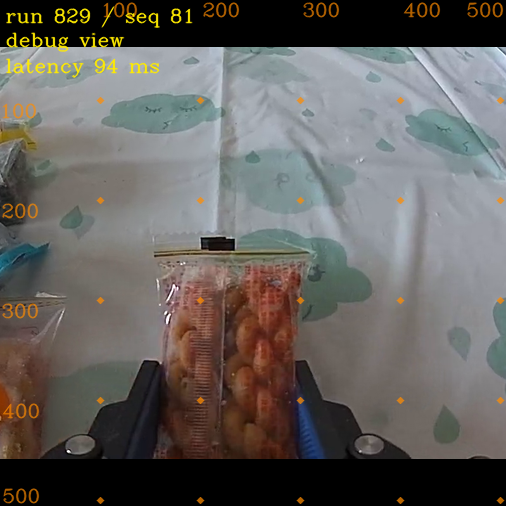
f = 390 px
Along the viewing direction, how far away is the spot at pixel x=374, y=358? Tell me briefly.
The camera is 5.3 inches from the spot at pixel x=374, y=358.
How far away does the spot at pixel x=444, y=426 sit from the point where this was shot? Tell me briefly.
Close to 4.7 inches.
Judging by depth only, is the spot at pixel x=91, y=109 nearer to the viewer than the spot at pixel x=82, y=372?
No
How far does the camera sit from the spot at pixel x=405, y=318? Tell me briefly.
The depth is 5.7 inches.
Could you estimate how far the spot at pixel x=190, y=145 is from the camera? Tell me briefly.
Close to 7.9 inches.
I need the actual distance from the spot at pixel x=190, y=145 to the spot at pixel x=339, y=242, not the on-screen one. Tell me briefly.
Approximately 3.7 inches.
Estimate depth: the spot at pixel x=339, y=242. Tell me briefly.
Roughly 6.5 inches.
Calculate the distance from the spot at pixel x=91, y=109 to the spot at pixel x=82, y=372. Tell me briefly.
Straight line: 6.8 inches.
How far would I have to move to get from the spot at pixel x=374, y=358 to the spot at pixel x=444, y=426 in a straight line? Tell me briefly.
1.5 inches or so.
